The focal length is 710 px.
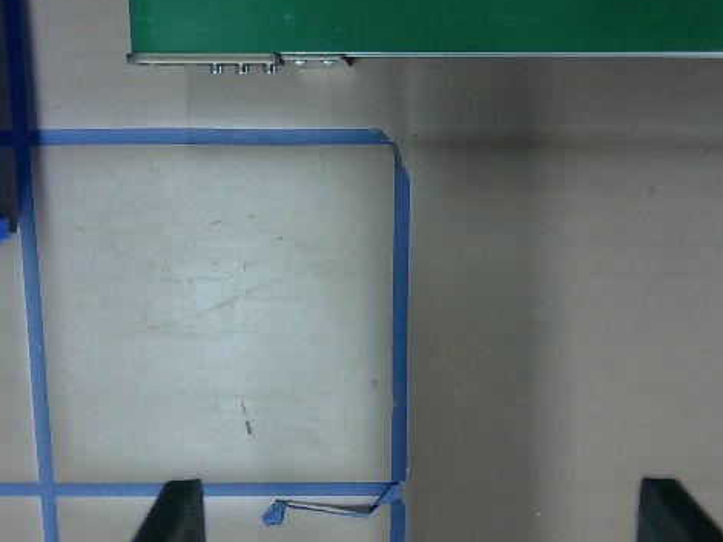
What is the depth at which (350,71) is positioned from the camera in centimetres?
43.9

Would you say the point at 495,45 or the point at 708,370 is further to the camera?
the point at 708,370

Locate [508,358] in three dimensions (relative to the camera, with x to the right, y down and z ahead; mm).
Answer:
(98, 58, 478)

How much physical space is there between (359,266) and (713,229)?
0.757 ft

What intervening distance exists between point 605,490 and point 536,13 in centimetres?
32.5

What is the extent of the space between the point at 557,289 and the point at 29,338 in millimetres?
350

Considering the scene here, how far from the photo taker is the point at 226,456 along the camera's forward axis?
49.3cm

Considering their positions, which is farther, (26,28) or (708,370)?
(708,370)

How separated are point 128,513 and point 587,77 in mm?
422

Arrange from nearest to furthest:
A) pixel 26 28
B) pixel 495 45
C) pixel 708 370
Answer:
pixel 495 45, pixel 26 28, pixel 708 370

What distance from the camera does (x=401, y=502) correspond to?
1.636 feet

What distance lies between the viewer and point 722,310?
47.0 cm

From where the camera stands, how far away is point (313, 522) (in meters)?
0.503

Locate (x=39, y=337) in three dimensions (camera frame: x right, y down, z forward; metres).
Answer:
(-0.213, 0.043, 0.476)

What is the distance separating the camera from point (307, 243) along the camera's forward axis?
1.516 feet

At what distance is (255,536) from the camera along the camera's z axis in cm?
50.5

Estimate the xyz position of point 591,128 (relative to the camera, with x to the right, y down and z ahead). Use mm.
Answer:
(146, -90, 445)

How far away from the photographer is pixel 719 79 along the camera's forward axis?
43.8 centimetres

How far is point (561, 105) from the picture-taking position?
442 mm

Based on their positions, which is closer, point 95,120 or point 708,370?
point 95,120

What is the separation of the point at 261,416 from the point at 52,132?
22.8 cm

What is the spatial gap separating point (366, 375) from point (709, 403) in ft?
0.767

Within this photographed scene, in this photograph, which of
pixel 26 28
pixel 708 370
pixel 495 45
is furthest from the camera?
pixel 708 370
